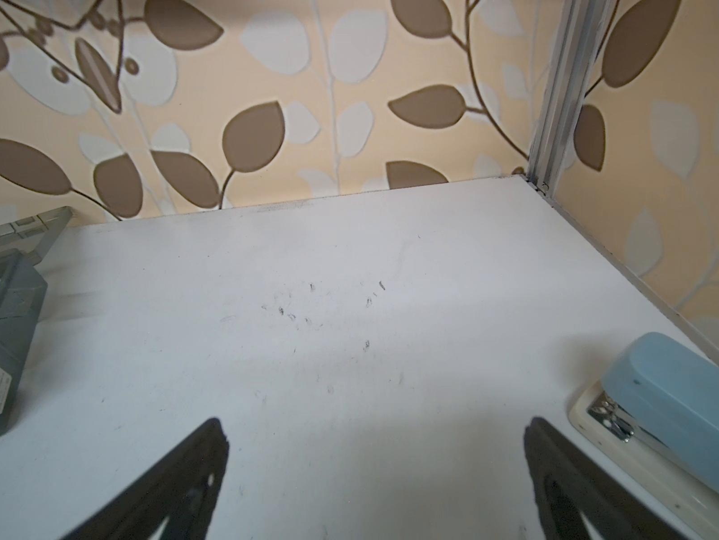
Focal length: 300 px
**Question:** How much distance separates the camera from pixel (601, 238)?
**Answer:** 14.9 in

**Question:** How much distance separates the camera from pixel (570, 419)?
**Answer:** 7.2 in

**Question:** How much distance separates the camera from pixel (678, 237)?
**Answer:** 11.1 in

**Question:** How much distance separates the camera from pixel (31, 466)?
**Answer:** 8.4 in

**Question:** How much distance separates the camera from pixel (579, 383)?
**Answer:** 7.8 in

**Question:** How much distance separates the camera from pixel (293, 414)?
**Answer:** 8.3 in

